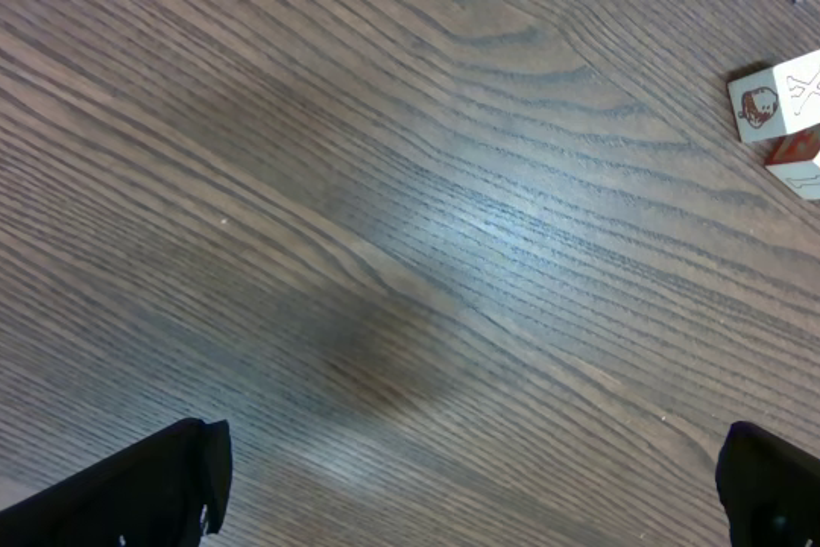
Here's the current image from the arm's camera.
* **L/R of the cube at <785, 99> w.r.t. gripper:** right
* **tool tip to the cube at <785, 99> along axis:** 0.16 metres
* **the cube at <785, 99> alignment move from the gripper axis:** 0.15 metres right, then 0.05 metres up
